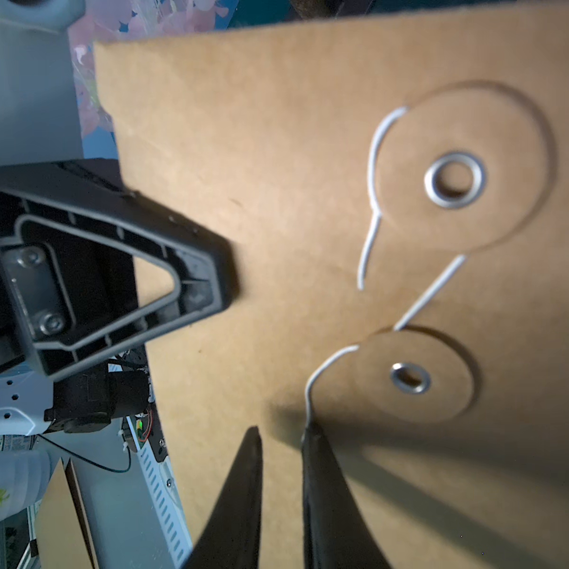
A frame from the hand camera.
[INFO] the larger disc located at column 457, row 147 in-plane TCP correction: right by 28 millimetres, up by 81 millimetres
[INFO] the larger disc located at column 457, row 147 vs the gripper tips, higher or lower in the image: higher
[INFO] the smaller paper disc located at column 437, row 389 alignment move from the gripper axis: right by 33 millimetres, up by 36 millimetres
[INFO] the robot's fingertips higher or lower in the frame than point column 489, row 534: higher
